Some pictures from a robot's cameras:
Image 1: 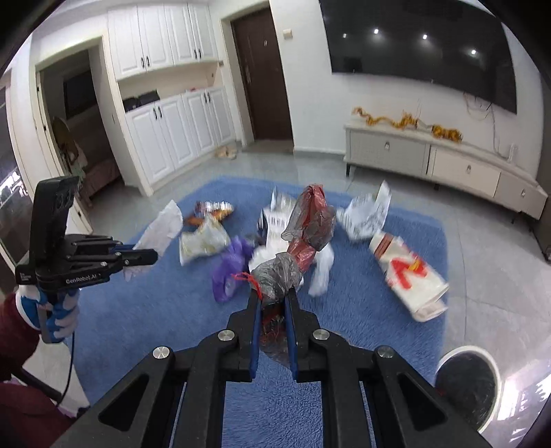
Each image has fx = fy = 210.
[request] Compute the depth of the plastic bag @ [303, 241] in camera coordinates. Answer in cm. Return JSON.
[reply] {"value_cm": 14.3}
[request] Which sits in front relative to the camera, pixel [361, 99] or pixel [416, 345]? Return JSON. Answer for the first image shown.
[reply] {"value": "pixel [416, 345]"}
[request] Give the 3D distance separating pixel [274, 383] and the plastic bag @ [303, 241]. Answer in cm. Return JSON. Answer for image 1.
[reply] {"value_cm": 14.5}
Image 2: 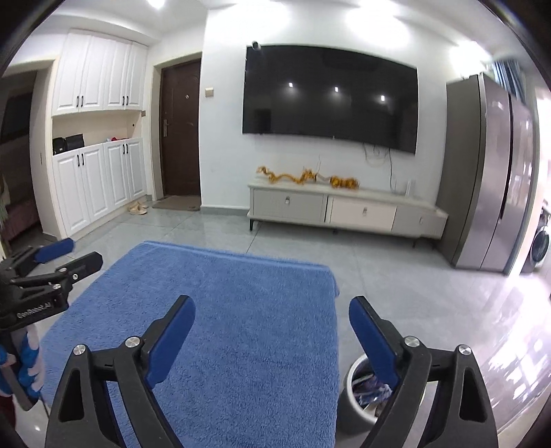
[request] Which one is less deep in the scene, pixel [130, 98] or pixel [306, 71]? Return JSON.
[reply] {"value": "pixel [306, 71]"}
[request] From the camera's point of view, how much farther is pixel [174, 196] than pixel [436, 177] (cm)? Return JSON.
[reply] {"value_cm": 116.7}
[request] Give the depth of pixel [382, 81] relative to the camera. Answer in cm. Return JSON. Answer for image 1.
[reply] {"value_cm": 108.3}
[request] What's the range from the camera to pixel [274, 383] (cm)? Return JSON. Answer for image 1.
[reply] {"value_cm": 17.5}
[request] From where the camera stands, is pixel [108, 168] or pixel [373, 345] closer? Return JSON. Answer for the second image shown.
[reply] {"value": "pixel [373, 345]"}
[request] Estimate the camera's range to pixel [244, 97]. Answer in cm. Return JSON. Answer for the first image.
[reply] {"value_cm": 236.5}
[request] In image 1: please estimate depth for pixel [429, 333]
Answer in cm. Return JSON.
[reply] {"value_cm": 17.3}
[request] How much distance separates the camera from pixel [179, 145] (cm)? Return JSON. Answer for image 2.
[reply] {"value_cm": 242.8}
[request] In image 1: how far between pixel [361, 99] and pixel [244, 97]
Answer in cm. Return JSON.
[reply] {"value_cm": 174.0}
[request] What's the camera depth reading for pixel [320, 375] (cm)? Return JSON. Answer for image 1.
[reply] {"value_cm": 6.3}
